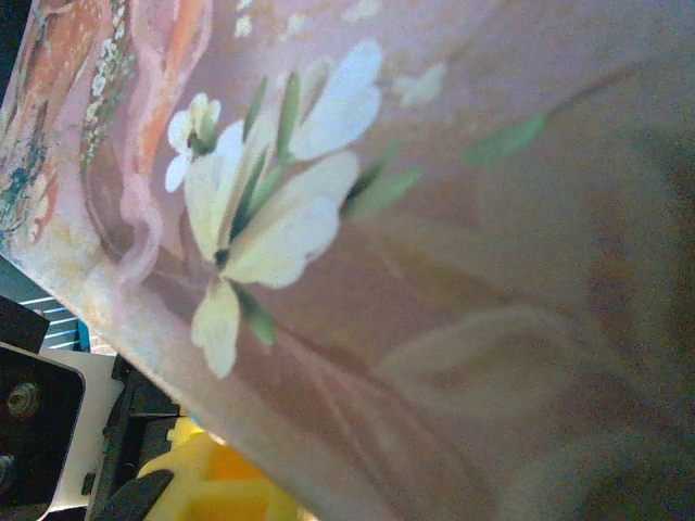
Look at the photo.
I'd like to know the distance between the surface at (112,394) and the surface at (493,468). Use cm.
13.3 centimetres.

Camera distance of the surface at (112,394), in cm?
14.2 centimetres.

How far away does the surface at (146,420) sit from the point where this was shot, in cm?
13.8 centimetres.

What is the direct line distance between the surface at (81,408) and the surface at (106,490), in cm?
2.7 centimetres.

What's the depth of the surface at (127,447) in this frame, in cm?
13.5 centimetres.

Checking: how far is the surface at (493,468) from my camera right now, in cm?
5.3 centimetres.

